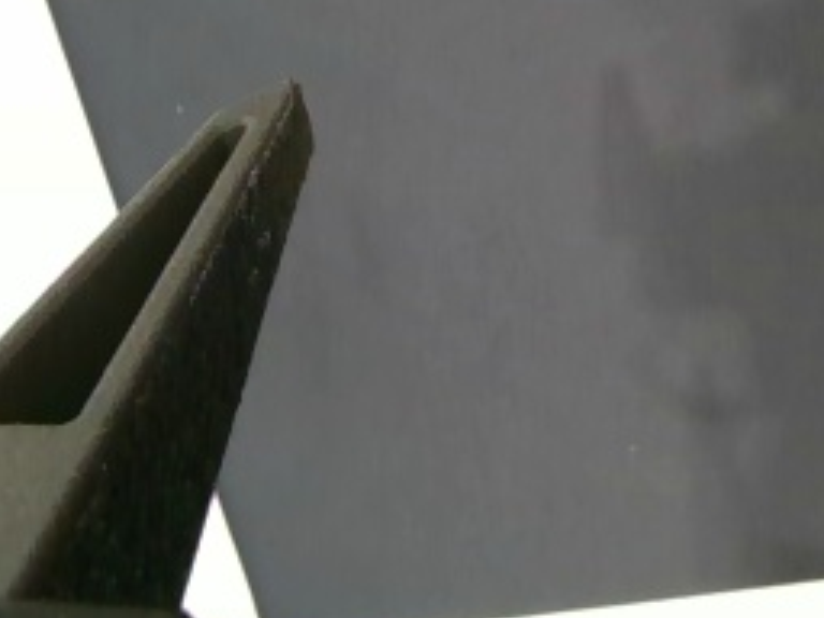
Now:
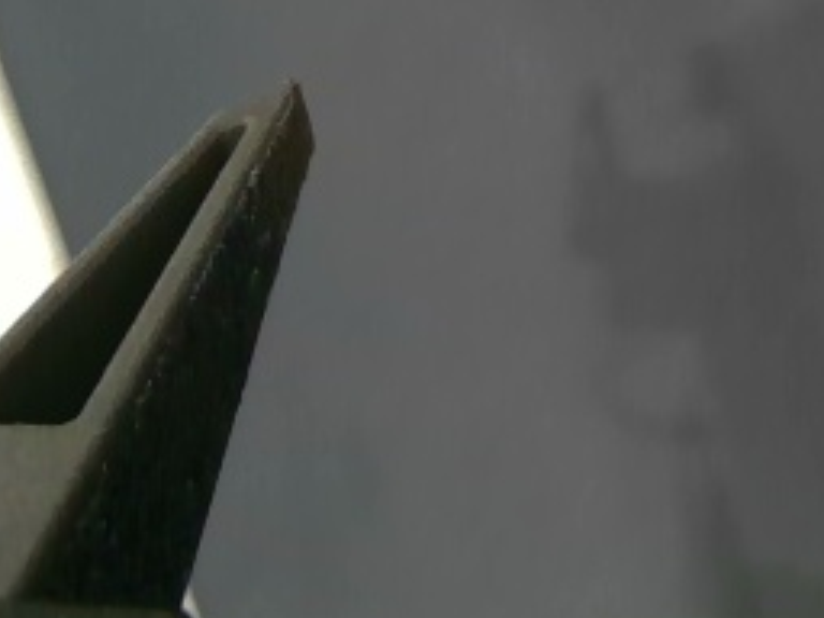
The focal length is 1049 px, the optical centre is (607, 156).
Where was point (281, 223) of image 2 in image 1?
on the gripper
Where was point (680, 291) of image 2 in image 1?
[709, 63]
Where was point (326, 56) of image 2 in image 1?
out of view
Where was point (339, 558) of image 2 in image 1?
[341, 348]
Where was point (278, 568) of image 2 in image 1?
[278, 357]
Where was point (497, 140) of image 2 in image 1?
out of view
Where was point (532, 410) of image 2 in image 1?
[546, 192]
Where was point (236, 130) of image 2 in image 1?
on the gripper
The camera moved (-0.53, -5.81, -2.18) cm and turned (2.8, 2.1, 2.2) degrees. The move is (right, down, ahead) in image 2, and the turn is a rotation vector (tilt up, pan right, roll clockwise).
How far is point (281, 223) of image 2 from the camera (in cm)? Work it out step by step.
In image 1: it moves with the camera, so can't triangulate
Estimated depth ~ 11.6 cm
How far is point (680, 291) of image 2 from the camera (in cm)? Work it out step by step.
In image 1: (709, 63)
Lens distortion: small
Without the rotation = (709, 63) rotated by (-2.8, -2.1, -2.2) degrees = (667, 112)
Shift in y = 112 - 291 = -179 px
Pixels from centre = 112 - 156 = -44 px
Depth = (focal length * move down - pixels from centre * move ahead) / shift = (1049 * (-5.81) - (-44) * (-2.18)) / (-179) = (-6094.69 - 95.92) / (-179) = -6190.61 / (-179) = 34.6 cm
